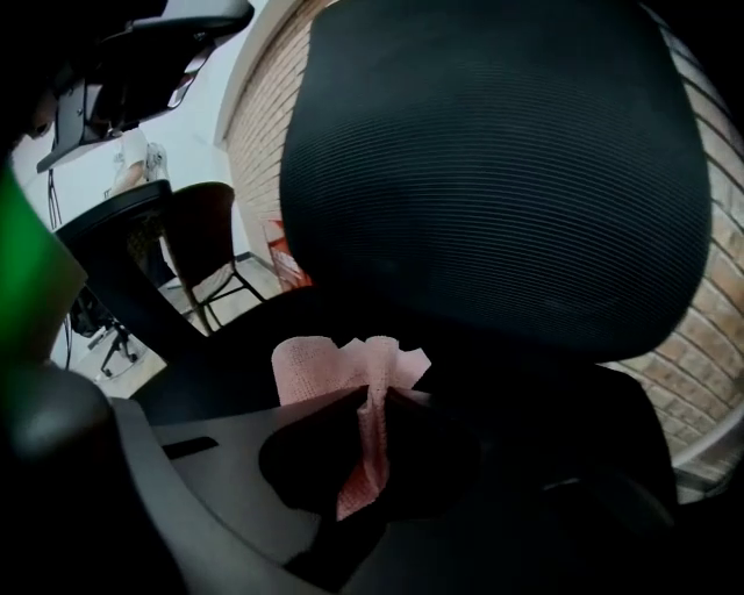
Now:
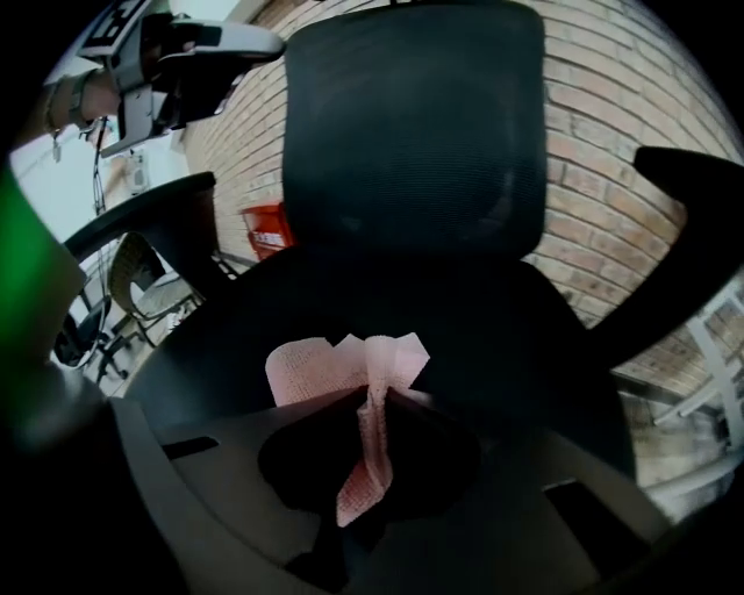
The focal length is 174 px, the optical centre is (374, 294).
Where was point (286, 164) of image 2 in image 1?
[285, 171]
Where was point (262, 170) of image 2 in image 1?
hidden
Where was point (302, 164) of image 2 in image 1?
[309, 169]
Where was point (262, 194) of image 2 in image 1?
hidden
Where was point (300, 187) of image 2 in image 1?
[305, 204]
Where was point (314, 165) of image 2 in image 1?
[327, 171]
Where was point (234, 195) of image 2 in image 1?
[266, 200]
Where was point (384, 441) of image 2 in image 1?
on the gripper
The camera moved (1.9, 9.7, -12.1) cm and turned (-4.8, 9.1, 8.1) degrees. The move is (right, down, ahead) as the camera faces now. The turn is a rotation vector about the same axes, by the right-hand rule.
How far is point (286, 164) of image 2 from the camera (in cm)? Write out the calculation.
Same point in image 1: (285, 171)
Lens distortion: too large to triangulate
Depth by eye ≈ 24.4 cm
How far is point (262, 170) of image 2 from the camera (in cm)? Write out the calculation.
Same point in image 1: hidden, so can't triangulate
Depth by eye ≈ 64.6 cm
